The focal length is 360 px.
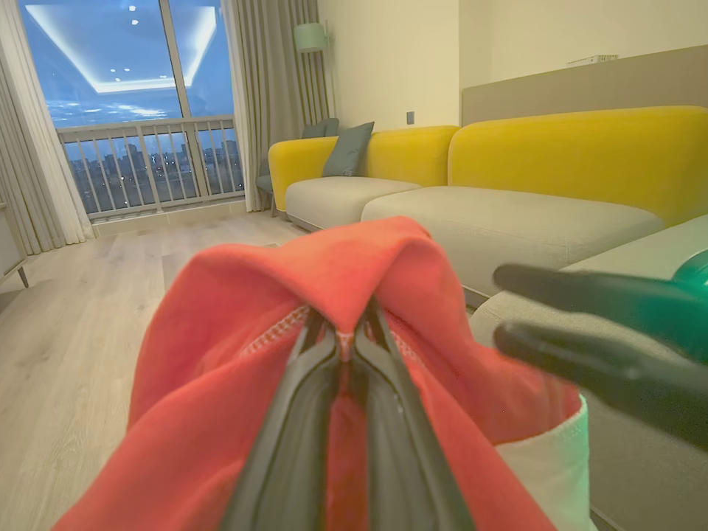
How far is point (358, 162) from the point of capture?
9.369 feet

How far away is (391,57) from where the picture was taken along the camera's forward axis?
115.81 inches

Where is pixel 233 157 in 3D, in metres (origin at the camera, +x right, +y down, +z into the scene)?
(-1.409, -1.260, 4.131)

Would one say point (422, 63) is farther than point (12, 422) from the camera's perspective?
Yes

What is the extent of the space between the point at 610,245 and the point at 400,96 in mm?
2396

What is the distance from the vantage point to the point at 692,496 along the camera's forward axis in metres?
0.413

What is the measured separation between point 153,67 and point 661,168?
14.164 ft

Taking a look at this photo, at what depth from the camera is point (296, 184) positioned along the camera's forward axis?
290.3cm

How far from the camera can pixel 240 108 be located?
11.855ft

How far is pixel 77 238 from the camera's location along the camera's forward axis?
314.5 centimetres

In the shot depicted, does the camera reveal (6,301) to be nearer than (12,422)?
No

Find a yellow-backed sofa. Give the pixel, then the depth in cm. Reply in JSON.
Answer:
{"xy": [587, 147], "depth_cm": 142.5}

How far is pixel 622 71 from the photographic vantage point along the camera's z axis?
1528 mm

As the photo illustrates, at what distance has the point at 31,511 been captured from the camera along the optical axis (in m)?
0.739

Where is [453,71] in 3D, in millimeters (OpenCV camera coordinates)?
(685, -1339, 2417)

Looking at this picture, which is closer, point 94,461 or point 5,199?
point 94,461

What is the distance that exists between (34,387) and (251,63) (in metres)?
3.408

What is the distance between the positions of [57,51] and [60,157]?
42.26 inches
